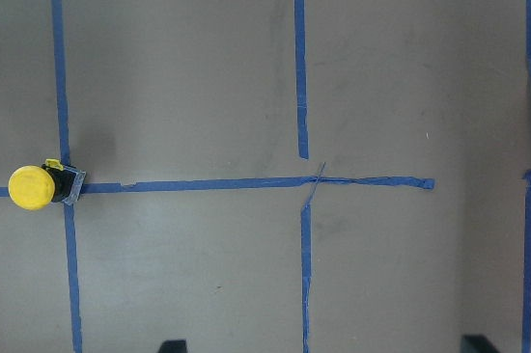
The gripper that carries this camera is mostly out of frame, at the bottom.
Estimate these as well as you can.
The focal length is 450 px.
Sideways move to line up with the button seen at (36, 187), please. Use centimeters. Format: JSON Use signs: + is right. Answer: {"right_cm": -22.7}
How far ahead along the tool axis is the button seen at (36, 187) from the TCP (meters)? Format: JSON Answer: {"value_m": 0.221}
